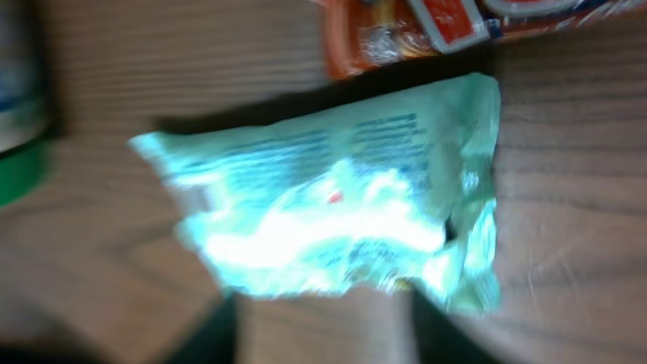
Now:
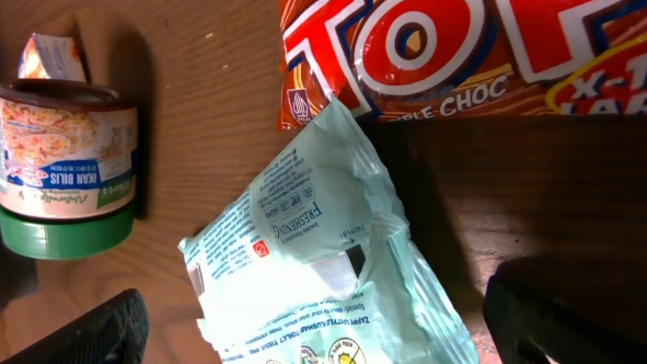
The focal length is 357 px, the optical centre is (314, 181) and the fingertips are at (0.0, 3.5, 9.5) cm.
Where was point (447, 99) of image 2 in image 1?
[602, 5]
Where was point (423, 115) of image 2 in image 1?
[554, 28]
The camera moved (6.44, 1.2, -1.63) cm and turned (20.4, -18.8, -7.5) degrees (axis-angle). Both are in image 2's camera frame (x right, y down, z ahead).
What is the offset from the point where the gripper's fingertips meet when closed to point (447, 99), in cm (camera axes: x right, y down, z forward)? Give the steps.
Same point in image 1: (602, 5)
Lens distortion: small
With the camera's turn undone = (602, 5) rotated by (-20.4, 18.8, 7.5) degrees = (842, 162)
Shift in x = 842 - 447 = 395 px
Pixels from centre = 842 - 314 = 528 px
Depth = (focal length * move right - pixels from centre * move ahead) / shift = (357 * 6.44 - 528 * (-1.63)) / 395 = (2299.08 - (-860.64)) / 395 = 3159.72 / 395 = 8.0 cm
Right of the camera = (x - centre x) * depth / focal length = (447 - 314) * 8.0 / 357 = 3.0 cm
Down from the camera = (y - centre y) * depth / focal length = (99 - 181) * 8.0 / 357 = -1.8 cm
Offset = (right, down, depth) - fingertips = (3.0, -1.8, 8.0) - (0.0, 3.5, 9.5) = (3.0, -5.3, -1.5) cm
Between the fingers? no
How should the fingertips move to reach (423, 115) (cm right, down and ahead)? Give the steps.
Same point in image 1: (554, 28)
Lens distortion: small
With the camera's turn undone = (554, 28) rotated by (-20.4, 18.8, 7.5) degrees = (763, 185)
Shift in x = 763 - 423 = 340 px
Pixels from centre = 763 - 314 = 449 px
Depth = (focal length * move right - pixels from centre * move ahead) / shift = (357 * 6.44 - 449 * (-1.63)) / 340 = (2299.08 - (-731.87)) / 340 = 3030.95 / 340 = 8.9 cm
Right of the camera = (x - centre x) * depth / focal length = (423 - 314) * 8.9 / 357 = 2.7 cm
Down from the camera = (y - centre y) * depth / focal length = (115 - 181) * 8.9 / 357 = -1.6 cm
Offset = (right, down, depth) - fingertips = (2.7, -1.6, 8.9) - (0.0, 3.5, 9.5) = (2.7, -5.1, -0.6) cm
Between the fingers? no
